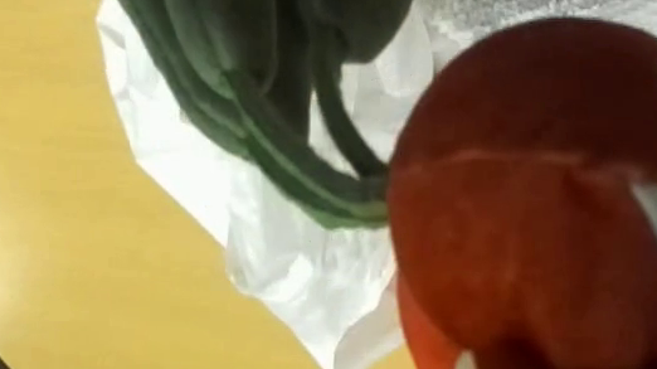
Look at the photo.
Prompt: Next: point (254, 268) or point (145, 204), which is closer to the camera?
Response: Point (254, 268) is nearer.

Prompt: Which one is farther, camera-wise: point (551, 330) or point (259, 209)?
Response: Point (259, 209) is the more distant one.

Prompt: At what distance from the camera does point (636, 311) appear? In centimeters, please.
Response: About 11.9 cm.

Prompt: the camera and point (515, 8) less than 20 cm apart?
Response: nope

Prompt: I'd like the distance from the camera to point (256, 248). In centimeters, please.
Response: It's about 41.7 cm away.

